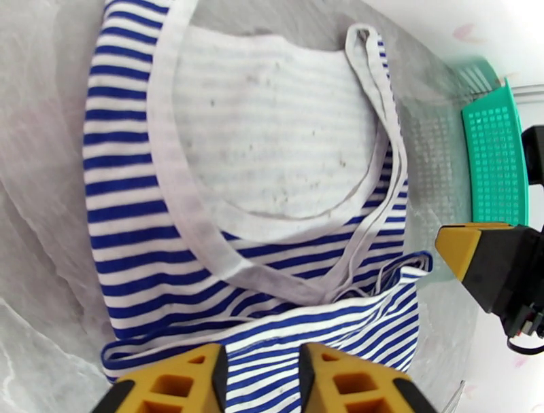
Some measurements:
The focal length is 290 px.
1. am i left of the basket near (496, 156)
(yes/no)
Yes
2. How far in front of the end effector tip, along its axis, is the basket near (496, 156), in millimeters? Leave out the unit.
244
